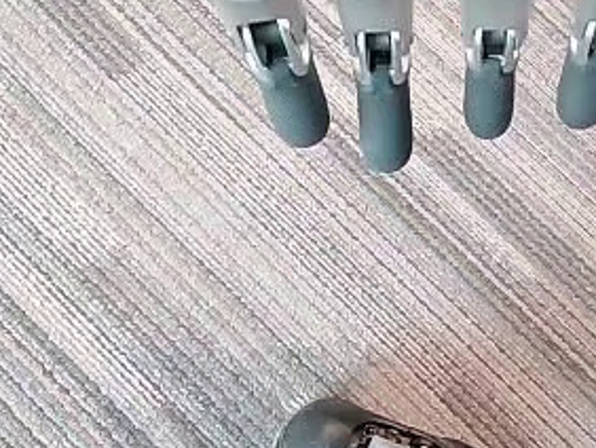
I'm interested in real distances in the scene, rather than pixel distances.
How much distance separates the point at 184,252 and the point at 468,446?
256 millimetres

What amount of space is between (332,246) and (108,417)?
0.647 feet

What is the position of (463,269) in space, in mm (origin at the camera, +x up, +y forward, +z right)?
(-35, 481, 127)

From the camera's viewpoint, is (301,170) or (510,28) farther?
(301,170)

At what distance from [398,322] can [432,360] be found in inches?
1.51

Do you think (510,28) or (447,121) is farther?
(447,121)

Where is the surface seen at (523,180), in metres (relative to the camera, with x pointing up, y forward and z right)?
(0.037, 0.496, 0.181)

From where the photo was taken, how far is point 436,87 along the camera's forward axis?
1.740ft

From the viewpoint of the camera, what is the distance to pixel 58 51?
0.561 metres

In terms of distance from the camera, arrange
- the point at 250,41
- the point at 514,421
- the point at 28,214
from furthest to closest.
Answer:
the point at 28,214, the point at 514,421, the point at 250,41

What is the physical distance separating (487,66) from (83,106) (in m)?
0.449

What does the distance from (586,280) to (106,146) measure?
1.271 ft

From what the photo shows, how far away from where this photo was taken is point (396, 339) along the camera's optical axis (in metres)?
0.475

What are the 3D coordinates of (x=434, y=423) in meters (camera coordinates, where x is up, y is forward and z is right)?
(-0.145, 0.451, 0.098)

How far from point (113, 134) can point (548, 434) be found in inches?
15.86

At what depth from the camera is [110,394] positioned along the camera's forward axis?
0.494m

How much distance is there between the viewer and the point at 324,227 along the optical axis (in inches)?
20.05

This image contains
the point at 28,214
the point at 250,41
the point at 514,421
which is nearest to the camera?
the point at 250,41

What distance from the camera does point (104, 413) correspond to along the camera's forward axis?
490 millimetres

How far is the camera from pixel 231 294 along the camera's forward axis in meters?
0.505

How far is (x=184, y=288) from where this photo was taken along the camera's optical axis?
51.0 centimetres

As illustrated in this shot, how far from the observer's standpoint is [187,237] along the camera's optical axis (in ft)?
1.705

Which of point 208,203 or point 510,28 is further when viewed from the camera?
point 208,203
